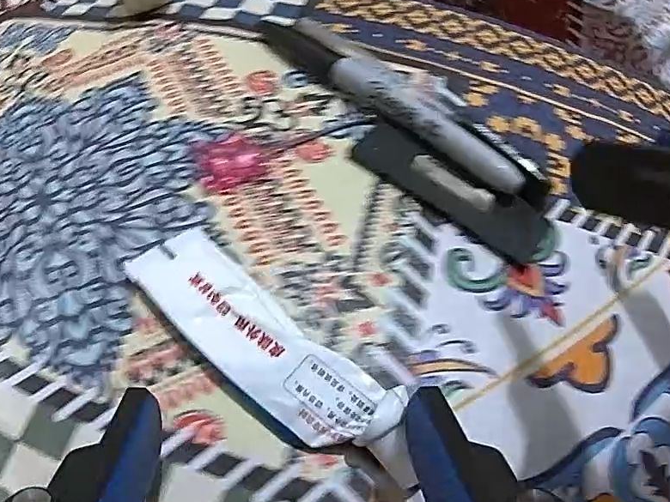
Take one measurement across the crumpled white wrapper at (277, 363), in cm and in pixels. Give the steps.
Actual size: about 2.4 cm
Opposite edges: (251, 399), (303, 331)
Size in the image = sqrt((303 - 251)^2 + (399 - 331)^2) = 86 px
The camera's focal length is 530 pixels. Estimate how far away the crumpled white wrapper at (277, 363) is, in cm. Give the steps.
Depth = focal length * actual size / size in the image = 530 * 2.4 / 86 = 14.8 cm
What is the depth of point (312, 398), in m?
0.140
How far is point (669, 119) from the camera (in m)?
0.207
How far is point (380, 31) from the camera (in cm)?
22.7
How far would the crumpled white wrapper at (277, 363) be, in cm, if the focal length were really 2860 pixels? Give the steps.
Depth = focal length * actual size / size in the image = 2860 * 2.4 / 86 = 79.8 cm
